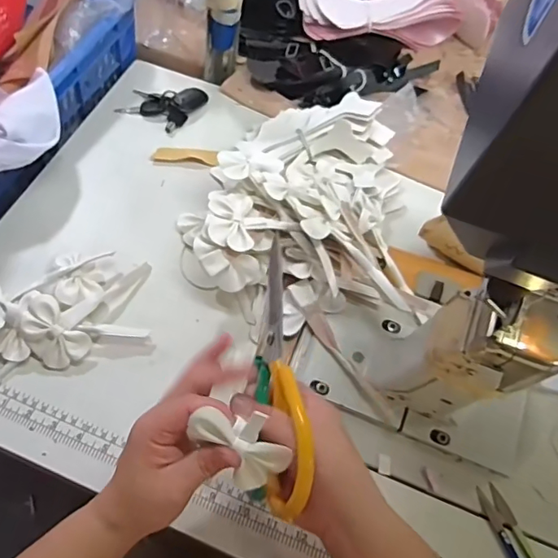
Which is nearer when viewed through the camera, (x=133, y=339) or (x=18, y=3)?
(x=133, y=339)

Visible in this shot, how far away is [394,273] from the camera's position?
1.740ft

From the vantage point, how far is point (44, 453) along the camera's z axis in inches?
16.33

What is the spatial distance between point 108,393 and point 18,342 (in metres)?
0.096

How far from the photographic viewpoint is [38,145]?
0.524 metres

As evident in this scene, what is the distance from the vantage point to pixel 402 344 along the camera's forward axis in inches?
19.59

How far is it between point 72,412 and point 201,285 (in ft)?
0.593

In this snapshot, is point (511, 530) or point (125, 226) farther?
point (125, 226)

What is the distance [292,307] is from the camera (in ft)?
1.661

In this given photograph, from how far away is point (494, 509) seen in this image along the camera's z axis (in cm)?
45.7

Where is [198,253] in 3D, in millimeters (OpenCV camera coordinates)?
(-78, -24, 484)

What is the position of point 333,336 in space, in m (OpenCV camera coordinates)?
(0.050, 0.055, 0.495)

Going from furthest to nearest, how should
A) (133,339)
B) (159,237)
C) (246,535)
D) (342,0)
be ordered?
(342,0)
(159,237)
(133,339)
(246,535)

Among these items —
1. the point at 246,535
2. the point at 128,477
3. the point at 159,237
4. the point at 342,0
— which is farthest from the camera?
the point at 342,0

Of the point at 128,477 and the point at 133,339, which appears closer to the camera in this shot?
the point at 128,477

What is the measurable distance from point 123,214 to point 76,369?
0.194 metres

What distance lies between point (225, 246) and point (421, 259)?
212mm

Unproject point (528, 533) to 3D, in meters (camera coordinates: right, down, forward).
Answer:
(0.212, 0.219, 0.460)

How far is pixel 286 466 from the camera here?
33.4cm

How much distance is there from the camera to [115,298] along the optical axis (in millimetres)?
505

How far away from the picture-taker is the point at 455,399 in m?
0.420

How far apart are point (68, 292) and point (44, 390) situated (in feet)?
0.316

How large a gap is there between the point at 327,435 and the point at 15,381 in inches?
11.33
